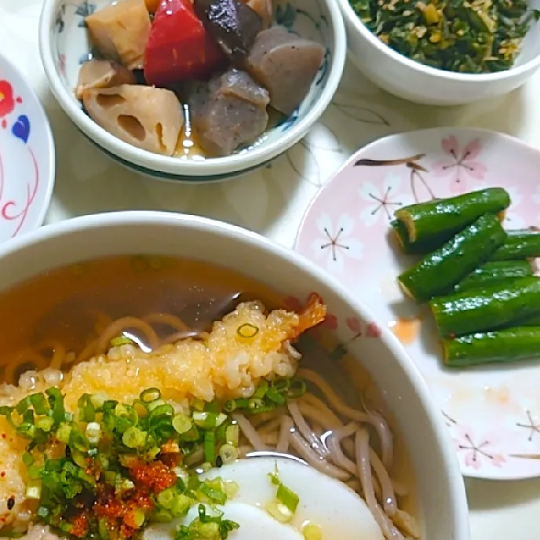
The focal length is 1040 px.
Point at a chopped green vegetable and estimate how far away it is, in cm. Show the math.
Location: (450, 213)
Edge pixels: (403, 227), (508, 196)
Size in pixels = √((508 - 403)² + (227 - 196)²) = 109 px
Real size ≈ 3.9 cm
Distance = focal length × real size / size in pixels = 1040 × 3.9 / 109 = 37.2 cm
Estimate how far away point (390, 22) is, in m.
0.40
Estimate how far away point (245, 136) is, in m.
0.37
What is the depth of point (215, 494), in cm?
30.1
